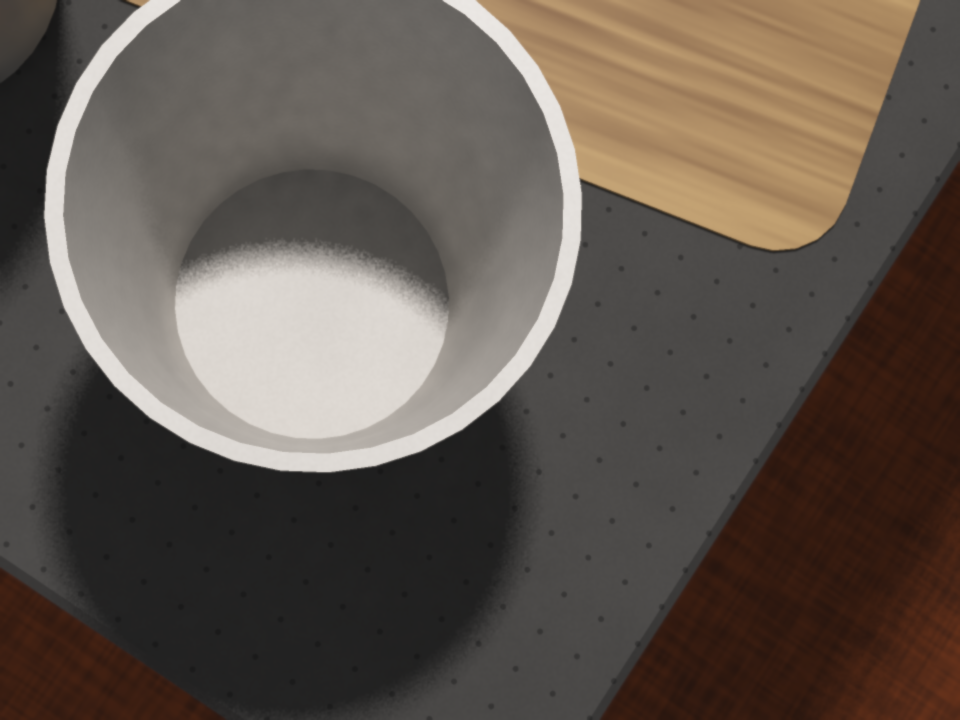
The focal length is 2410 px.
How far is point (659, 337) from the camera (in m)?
0.499
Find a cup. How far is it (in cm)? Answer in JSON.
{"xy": [313, 222], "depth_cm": 49.3}
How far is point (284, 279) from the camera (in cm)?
49.1
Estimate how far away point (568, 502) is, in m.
0.492
